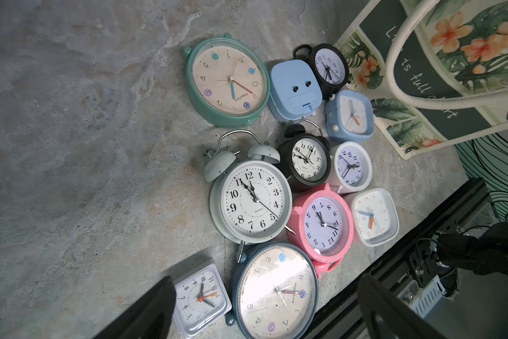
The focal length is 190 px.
(1) Compared with the jaws, is the handle seen at 468,103 on the left or the right?
Solution: right
(2) Up or down in my own frame, to aim at the handle seen at 468,103?
Solution: up
